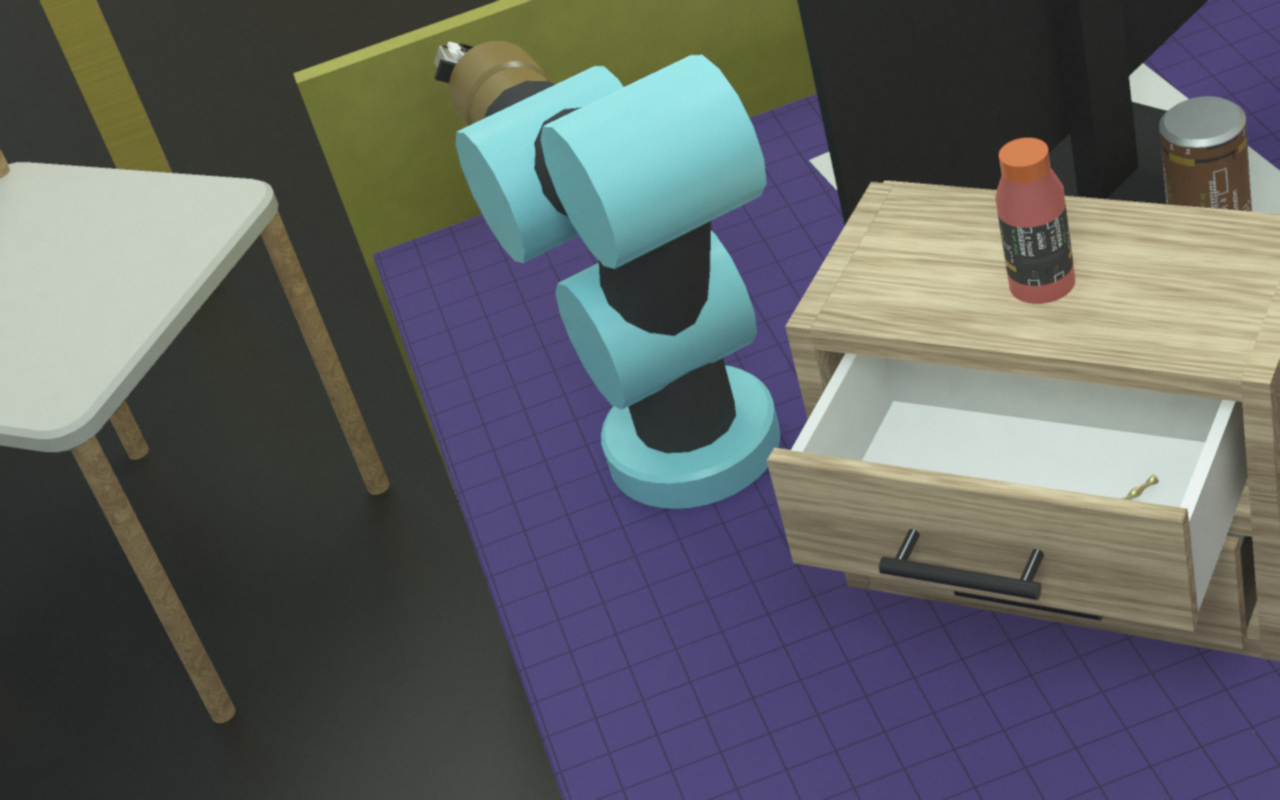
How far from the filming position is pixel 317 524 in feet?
9.17

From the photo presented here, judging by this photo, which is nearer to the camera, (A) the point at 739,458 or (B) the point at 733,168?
(B) the point at 733,168

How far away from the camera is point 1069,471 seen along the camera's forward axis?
147.8cm

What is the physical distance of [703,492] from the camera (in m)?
1.72

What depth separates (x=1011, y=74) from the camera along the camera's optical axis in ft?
5.82

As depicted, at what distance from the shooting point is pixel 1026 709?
4.954 feet

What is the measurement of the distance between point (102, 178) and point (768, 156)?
938mm

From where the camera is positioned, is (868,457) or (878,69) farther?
(878,69)

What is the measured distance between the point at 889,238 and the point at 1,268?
1.35 metres

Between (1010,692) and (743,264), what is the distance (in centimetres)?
55.9

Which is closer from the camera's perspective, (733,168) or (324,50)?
(733,168)

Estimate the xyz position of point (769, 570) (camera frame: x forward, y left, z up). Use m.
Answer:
(1.665, -0.096, -0.126)

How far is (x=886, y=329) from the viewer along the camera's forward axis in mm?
1454

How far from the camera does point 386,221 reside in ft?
7.19

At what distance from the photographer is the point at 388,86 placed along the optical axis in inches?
82.92

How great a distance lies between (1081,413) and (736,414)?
0.34 m

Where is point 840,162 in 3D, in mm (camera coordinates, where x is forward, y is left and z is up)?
(1644, -147, 174)
